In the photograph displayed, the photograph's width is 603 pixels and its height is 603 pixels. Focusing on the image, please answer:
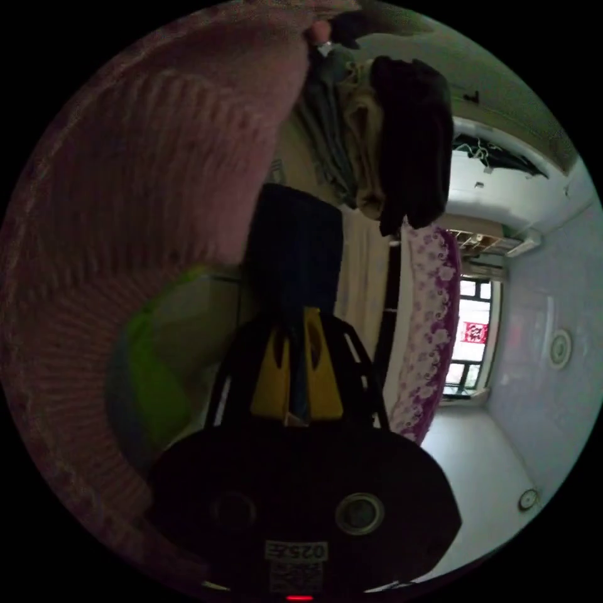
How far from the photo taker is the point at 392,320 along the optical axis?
1.035m

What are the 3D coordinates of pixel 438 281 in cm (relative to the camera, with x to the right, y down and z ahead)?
(79.7, -16.0, 87.7)

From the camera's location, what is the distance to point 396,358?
3.153ft

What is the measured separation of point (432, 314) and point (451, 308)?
14.1 centimetres

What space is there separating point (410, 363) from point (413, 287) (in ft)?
1.488

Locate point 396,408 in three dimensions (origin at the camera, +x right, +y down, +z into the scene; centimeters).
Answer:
(58.9, 64.3, 94.0)

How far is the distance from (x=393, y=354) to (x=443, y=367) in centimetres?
34.5

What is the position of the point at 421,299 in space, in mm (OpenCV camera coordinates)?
(686, -47, 914)

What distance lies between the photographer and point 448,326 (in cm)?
85.6

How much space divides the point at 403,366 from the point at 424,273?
570mm

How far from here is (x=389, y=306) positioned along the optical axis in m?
1.050

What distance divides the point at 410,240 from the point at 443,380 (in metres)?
0.902

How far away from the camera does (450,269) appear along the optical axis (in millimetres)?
846

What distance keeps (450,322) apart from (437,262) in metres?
0.367

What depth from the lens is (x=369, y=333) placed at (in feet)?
3.107

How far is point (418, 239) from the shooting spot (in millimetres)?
914

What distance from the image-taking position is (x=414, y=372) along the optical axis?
913 millimetres

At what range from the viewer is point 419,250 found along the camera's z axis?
913 millimetres
